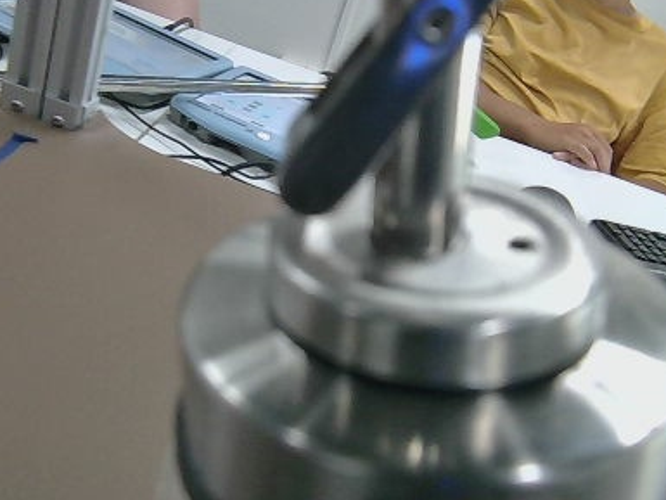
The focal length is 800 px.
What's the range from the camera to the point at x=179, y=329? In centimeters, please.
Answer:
45 cm.
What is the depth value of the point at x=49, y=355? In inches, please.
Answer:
16 in.
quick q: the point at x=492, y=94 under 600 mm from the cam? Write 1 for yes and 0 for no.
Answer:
0
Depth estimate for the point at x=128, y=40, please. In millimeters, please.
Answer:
1026 mm.
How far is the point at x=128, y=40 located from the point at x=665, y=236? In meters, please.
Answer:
0.76 m.
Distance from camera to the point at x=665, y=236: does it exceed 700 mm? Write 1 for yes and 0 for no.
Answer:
1
